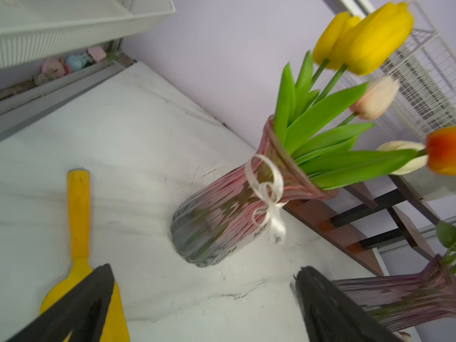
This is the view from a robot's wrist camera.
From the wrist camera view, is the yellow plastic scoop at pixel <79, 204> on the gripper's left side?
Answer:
yes
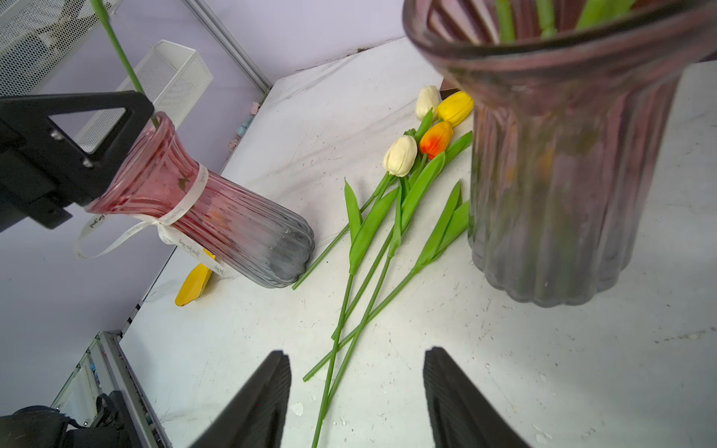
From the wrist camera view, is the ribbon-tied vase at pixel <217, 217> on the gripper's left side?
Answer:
yes
